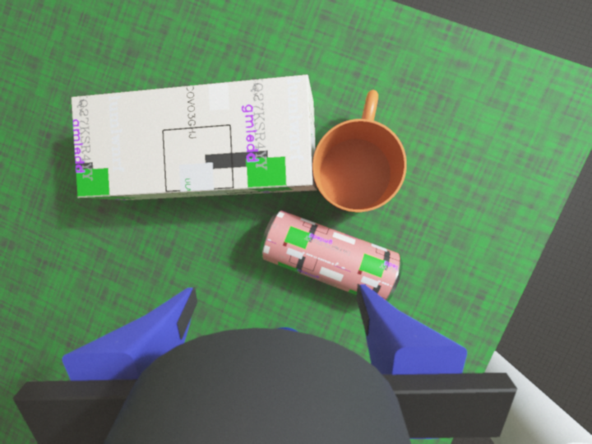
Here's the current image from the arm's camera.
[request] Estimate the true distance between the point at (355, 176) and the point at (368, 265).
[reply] Roughly 10 centimetres.
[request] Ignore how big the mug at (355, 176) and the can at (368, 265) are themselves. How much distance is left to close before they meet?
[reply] Roughly 2 centimetres.
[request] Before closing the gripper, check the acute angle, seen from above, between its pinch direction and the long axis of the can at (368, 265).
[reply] Roughly 21°.
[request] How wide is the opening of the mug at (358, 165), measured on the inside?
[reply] Roughly 8 centimetres.
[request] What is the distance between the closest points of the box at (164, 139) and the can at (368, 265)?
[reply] Roughly 2 centimetres.
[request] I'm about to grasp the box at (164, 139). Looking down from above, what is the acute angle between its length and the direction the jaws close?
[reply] Roughly 1°.
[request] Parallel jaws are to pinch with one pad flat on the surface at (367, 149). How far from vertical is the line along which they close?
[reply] Roughly 0°.
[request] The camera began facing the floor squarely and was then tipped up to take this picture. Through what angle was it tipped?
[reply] Roughly 7°.
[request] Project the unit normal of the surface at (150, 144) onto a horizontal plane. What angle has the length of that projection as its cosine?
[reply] Roughly 90°.
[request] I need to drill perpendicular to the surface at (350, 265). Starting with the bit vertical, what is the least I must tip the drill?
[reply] Roughly 6°.
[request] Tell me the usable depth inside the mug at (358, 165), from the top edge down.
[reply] Roughly 7 centimetres.
